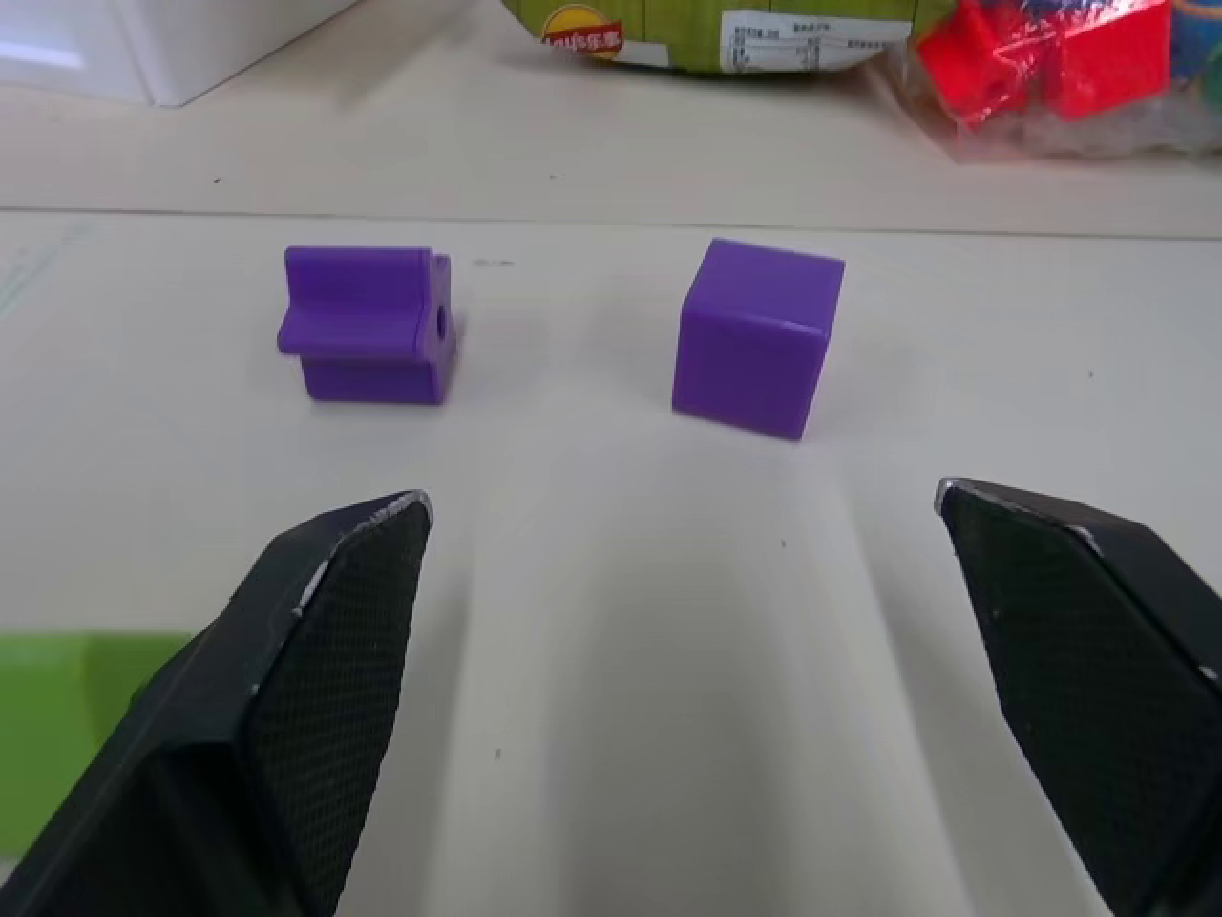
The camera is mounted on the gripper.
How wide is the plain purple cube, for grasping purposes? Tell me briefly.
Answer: I'd put it at 3.1cm.
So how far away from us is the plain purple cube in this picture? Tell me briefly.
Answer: Maybe 15.7cm.
